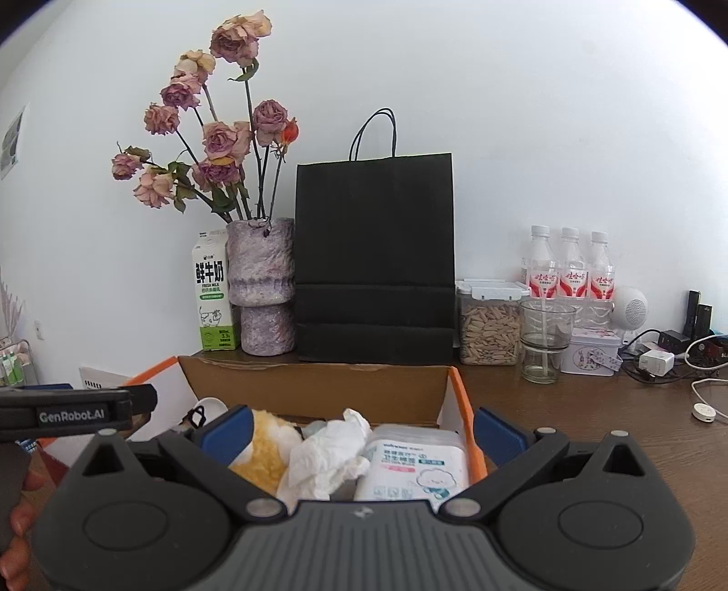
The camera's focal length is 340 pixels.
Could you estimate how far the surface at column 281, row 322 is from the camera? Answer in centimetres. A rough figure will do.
59 centimetres
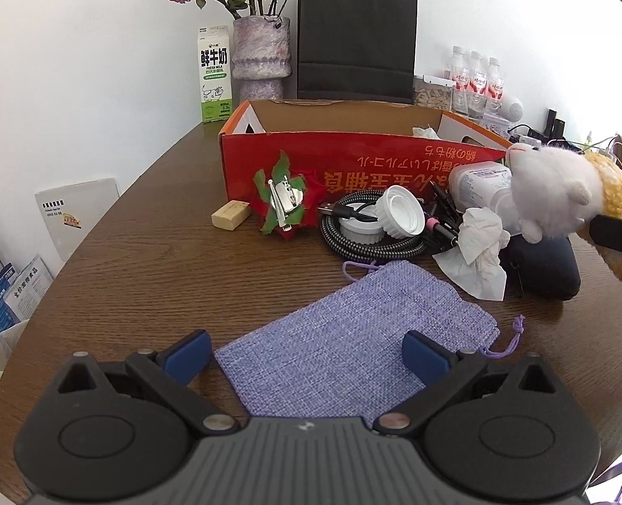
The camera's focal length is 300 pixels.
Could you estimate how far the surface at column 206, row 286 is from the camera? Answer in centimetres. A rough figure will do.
19 centimetres
